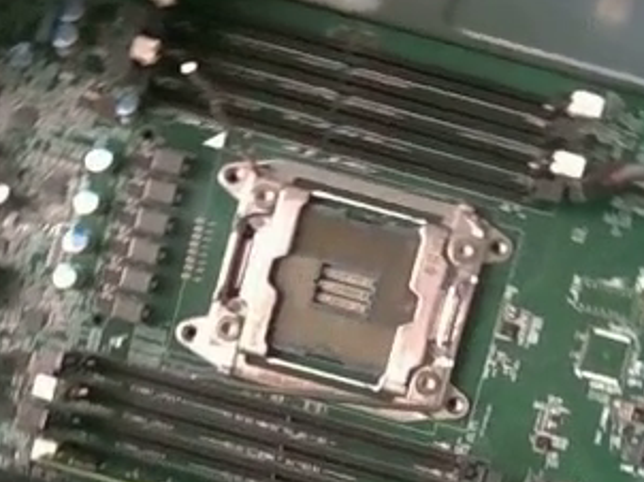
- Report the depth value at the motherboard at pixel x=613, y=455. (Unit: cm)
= 28.7
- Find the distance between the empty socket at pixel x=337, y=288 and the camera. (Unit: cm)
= 29.0
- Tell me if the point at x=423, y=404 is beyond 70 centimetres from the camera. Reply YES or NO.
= NO.
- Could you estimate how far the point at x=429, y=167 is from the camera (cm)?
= 29.2
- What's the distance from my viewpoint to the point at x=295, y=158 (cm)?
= 29.5
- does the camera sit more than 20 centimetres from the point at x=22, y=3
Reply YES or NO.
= YES.
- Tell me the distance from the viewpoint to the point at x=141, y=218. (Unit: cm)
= 28.7
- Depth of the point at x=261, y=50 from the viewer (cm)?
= 29.8
